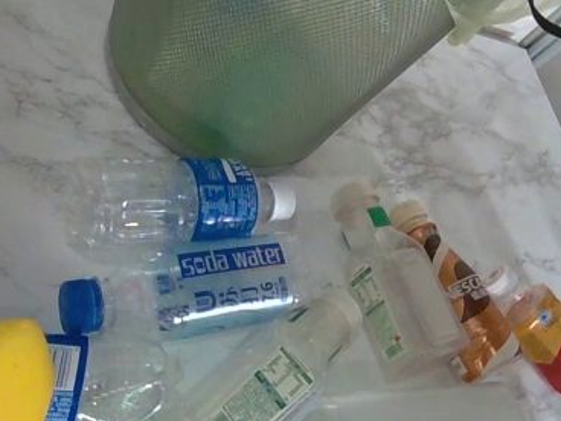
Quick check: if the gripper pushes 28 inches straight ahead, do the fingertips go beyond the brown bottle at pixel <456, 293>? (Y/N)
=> Y.
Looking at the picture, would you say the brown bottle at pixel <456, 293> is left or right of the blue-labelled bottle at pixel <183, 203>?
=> right
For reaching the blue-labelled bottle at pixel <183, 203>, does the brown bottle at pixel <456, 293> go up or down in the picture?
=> up
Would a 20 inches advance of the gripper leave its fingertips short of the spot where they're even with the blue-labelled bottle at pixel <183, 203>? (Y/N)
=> N.
